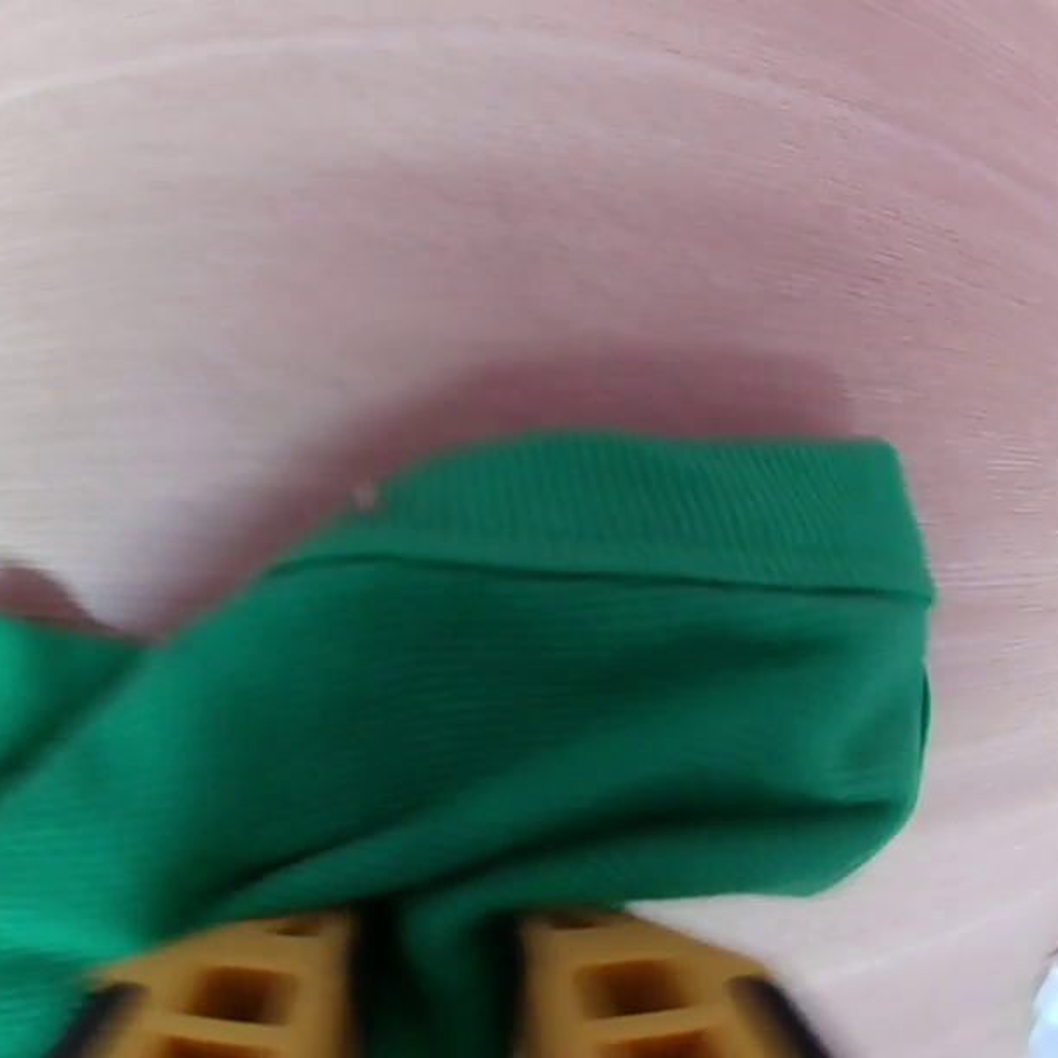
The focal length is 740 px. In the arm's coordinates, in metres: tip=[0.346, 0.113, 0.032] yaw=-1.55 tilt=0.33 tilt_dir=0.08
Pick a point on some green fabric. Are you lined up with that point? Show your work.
Green fabric: pixel (587, 667)
Where the gripper would land: (442, 911)
Offset right in the picture: about 0.018 m
Offset up in the picture: about 0.034 m
Picture right, in the arm's axes = (cos(yaw), sin(yaw)) = (cos(-1.55), sin(-1.55)) = (0.021, -1.000)
Picture up, in the arm's axes = (-sin(yaw), cos(yaw)) = (1.000, 0.021)
Move = offset right * picture right + offset up * picture up = 0.018 * (0.021, -1.000) + 0.034 * (1.000, 0.021) = (0.034, -0.017) m
Goal = tip + move = (0.346, 0.113) + (0.034, -0.017) = (0.380, 0.096) m
Length of the move = sqrt(0.034^2 + (-0.017)^2) = 0.038 m
Lined up (within 0.02 m)? 0.038 >= 0.02, so no
